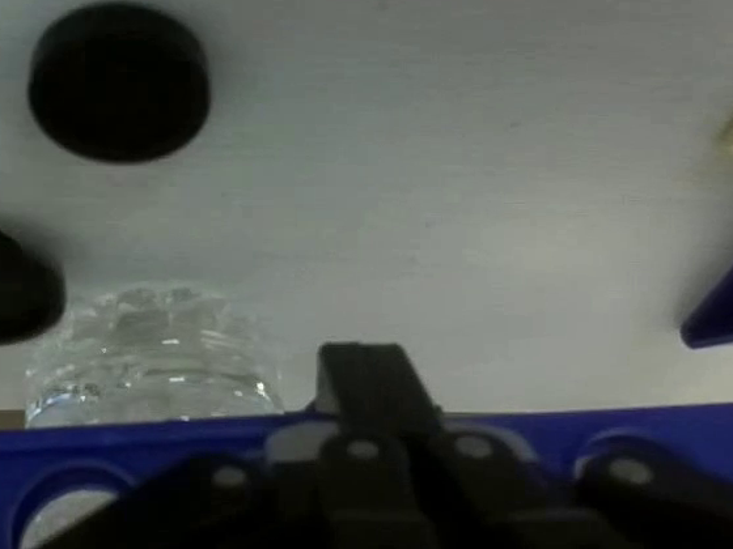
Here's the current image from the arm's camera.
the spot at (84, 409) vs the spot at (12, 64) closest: The spot at (12, 64)
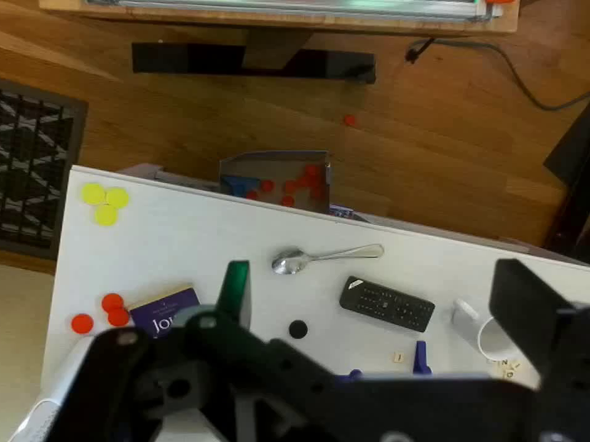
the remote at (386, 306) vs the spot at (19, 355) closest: The remote at (386, 306)
